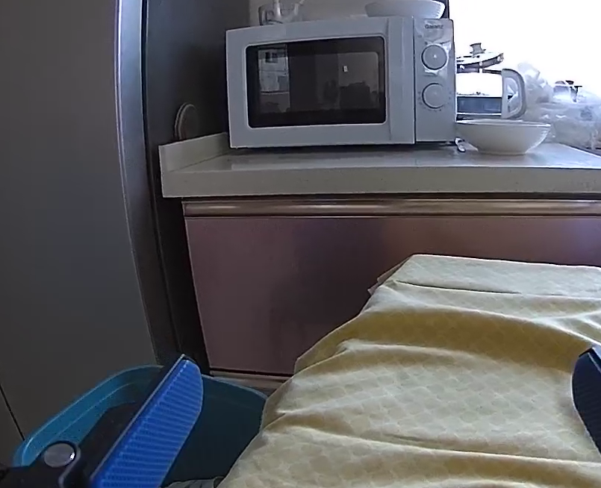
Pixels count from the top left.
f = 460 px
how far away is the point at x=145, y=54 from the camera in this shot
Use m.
Approximately 0.68 m.
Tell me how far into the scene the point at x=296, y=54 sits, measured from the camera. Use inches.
Approximately 33 in.
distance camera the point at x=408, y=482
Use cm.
Approximately 20 cm.
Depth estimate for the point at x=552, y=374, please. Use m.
Approximately 0.27 m.
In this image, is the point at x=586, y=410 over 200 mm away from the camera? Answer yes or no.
No.
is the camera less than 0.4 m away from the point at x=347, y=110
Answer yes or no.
No.
